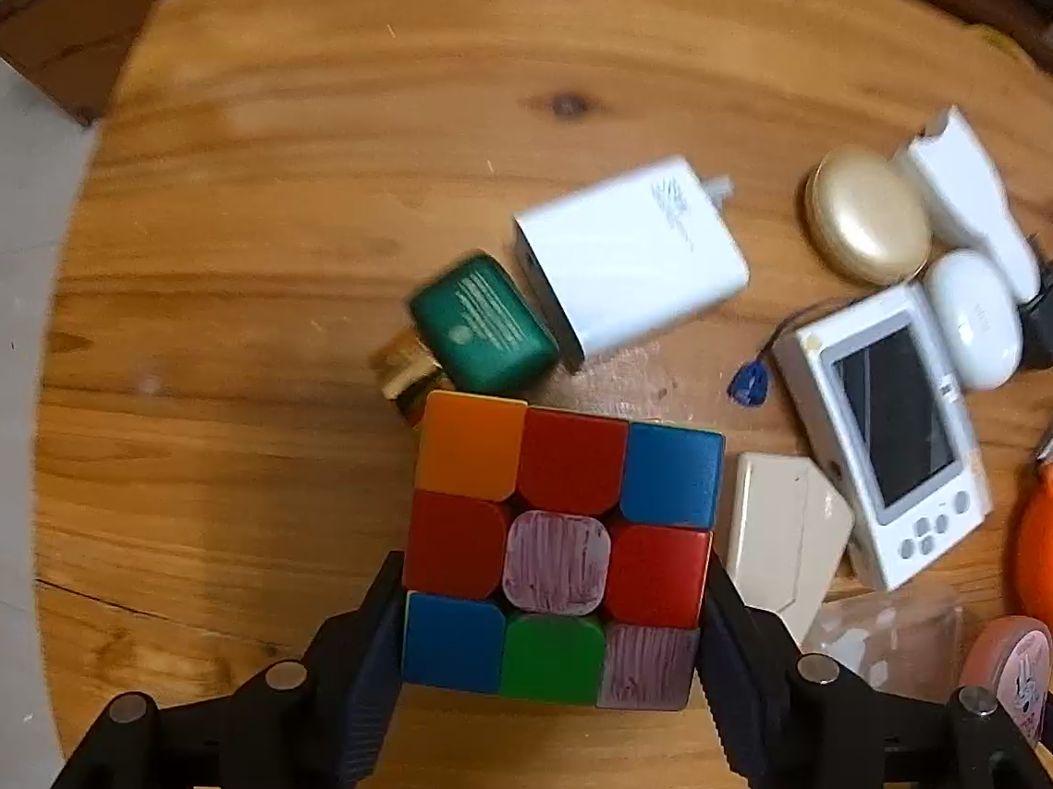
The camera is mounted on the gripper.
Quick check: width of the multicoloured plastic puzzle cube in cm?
Approx. 5.4 centimetres
